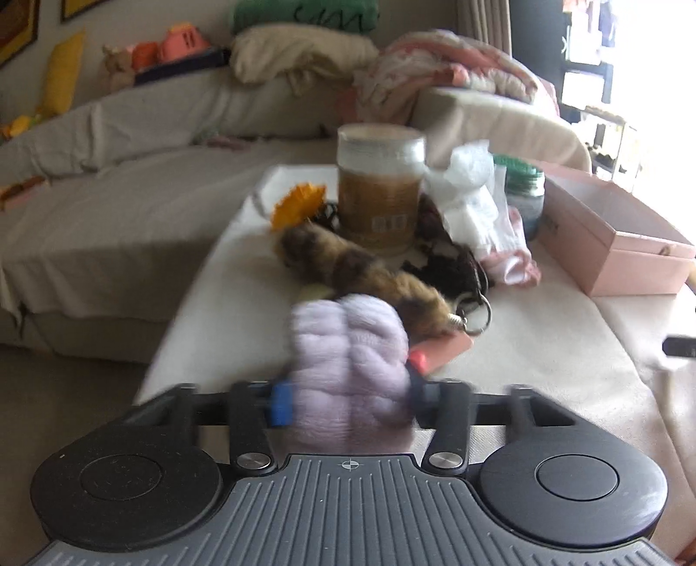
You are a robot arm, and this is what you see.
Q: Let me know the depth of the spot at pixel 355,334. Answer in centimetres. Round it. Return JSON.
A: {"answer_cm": 13}
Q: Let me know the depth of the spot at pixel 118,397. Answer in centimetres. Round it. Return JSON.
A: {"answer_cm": 64}
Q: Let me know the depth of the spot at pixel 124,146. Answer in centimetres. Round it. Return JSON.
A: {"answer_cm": 88}
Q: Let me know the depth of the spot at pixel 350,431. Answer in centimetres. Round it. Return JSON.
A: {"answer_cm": 11}
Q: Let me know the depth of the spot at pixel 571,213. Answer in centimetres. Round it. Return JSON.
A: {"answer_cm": 26}
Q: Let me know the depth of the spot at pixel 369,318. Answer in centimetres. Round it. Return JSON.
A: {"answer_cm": 13}
